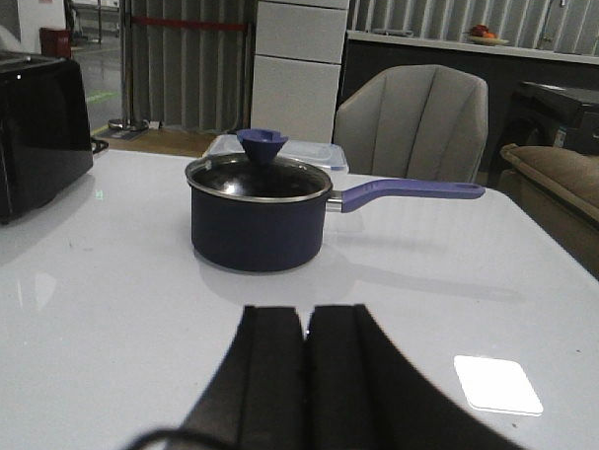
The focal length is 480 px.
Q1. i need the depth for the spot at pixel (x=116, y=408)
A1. 35 cm

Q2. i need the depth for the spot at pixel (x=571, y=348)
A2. 48 cm

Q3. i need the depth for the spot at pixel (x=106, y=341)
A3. 42 cm

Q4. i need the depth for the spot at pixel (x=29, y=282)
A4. 49 cm

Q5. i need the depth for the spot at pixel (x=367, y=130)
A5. 163 cm

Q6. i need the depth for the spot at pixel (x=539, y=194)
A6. 155 cm

